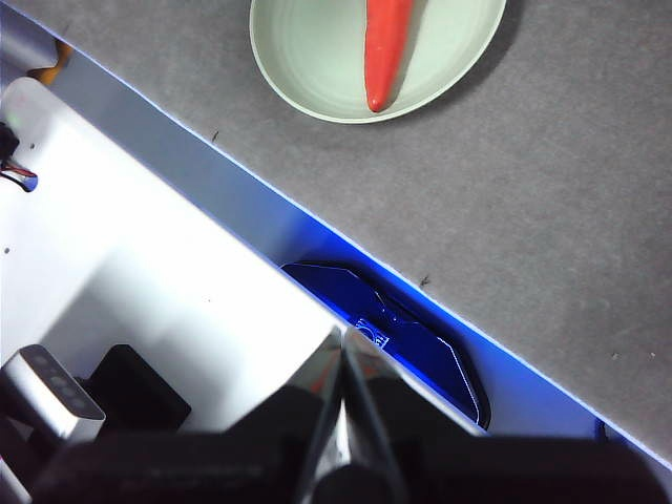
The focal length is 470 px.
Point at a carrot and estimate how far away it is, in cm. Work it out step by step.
Location: (389, 16)
Opposite edges: (364, 55), (401, 56)
Apparent size = √((401 - 364)² + (56 - 55)²) = 37 px
Physical size ≈ 2.7 cm
Depth = focal length × physical size / apparent size = 470 × 2.7 / 37 = 34.3 cm
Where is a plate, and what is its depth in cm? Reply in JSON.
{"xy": [307, 41], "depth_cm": 39.3}
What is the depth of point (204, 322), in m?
0.378
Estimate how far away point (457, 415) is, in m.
0.309
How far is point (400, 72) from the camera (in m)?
0.366
